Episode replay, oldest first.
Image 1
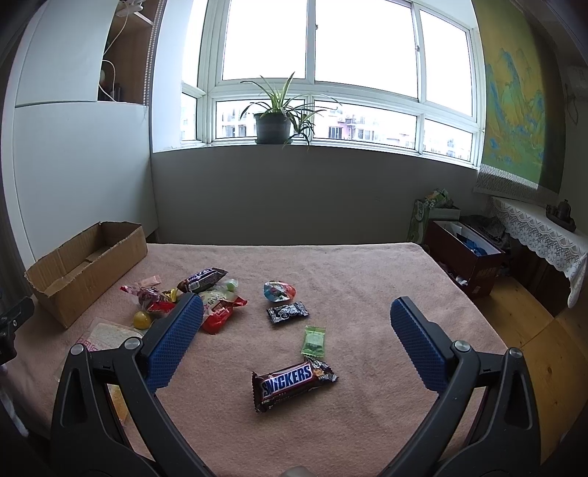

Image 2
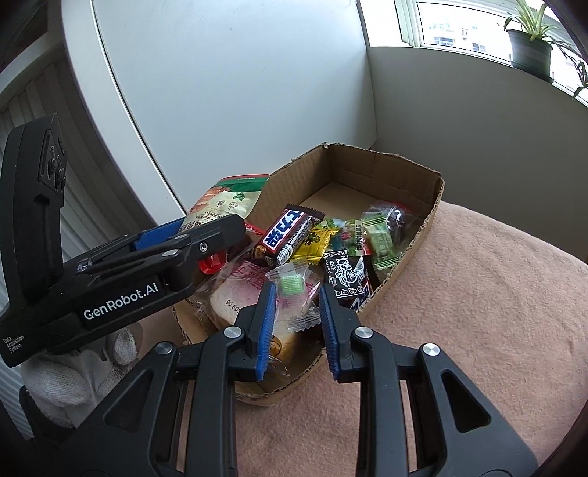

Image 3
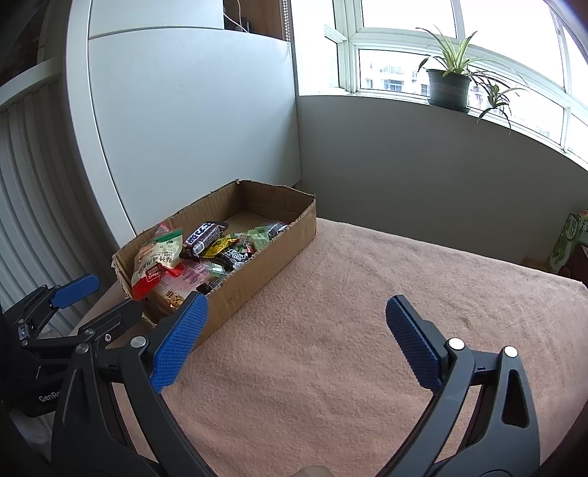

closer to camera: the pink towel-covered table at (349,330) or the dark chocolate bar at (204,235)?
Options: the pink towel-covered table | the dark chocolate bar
the pink towel-covered table
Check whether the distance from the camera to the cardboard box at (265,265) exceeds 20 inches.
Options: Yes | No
No
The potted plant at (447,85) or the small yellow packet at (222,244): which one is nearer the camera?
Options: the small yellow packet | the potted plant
the small yellow packet
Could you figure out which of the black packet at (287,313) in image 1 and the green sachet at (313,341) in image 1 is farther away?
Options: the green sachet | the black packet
the black packet
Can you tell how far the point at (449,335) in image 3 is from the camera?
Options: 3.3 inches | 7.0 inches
7.0 inches
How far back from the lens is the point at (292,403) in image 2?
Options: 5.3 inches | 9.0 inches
5.3 inches
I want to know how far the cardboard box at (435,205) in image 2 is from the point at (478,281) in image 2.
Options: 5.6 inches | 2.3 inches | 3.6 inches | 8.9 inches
3.6 inches
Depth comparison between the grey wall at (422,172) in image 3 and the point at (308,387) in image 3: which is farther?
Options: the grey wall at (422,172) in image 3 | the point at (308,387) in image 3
the grey wall at (422,172) in image 3
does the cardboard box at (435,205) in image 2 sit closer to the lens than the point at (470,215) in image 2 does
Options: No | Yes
Yes
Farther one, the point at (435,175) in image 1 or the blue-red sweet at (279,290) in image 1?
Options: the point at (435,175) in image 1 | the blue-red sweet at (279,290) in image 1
the point at (435,175) in image 1
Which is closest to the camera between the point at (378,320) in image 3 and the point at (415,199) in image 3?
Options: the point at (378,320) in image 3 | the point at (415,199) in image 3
the point at (378,320) in image 3
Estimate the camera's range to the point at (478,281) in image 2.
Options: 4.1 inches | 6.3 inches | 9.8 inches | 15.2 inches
6.3 inches
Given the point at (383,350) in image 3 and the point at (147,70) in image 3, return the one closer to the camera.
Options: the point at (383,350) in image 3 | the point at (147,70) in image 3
the point at (383,350) in image 3
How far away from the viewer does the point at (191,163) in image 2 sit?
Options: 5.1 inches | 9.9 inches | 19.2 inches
9.9 inches
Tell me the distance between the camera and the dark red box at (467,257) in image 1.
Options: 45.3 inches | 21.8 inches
21.8 inches
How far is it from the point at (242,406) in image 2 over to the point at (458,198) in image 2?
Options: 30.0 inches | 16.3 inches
30.0 inches
